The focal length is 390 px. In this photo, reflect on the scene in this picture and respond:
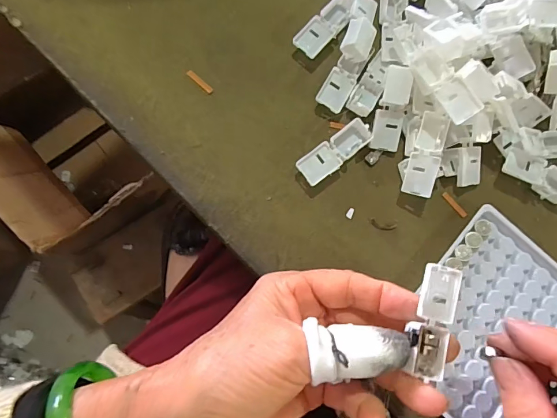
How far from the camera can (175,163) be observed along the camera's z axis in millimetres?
267

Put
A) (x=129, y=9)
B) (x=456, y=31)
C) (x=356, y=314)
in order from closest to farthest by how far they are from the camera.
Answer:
(x=356, y=314) → (x=456, y=31) → (x=129, y=9)

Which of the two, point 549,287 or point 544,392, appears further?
point 549,287

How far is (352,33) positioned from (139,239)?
55.2 centimetres

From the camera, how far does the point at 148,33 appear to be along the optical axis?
285 millimetres

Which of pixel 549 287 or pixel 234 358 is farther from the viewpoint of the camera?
pixel 549 287

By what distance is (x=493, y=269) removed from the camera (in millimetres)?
269

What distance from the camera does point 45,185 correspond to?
721 mm

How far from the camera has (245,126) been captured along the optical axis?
0.275m

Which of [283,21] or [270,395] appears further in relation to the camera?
[283,21]

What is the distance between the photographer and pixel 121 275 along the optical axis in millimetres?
703

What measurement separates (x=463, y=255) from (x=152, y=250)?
55.5 centimetres

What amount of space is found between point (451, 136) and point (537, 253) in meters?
0.100

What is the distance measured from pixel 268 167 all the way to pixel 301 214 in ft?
0.129

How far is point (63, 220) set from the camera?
69.7 centimetres

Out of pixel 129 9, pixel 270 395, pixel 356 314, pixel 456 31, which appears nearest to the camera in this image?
pixel 270 395

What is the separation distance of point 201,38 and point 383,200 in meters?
0.174

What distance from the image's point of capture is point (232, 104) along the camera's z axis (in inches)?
10.92

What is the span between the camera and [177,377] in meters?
0.181

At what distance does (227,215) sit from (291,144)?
0.217ft

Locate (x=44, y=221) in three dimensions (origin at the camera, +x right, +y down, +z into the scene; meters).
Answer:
(-0.396, 0.022, 0.666)

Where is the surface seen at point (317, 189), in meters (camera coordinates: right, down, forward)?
(0.026, -0.013, 0.270)

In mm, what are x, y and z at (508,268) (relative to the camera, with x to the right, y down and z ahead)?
(158, 41, 270)
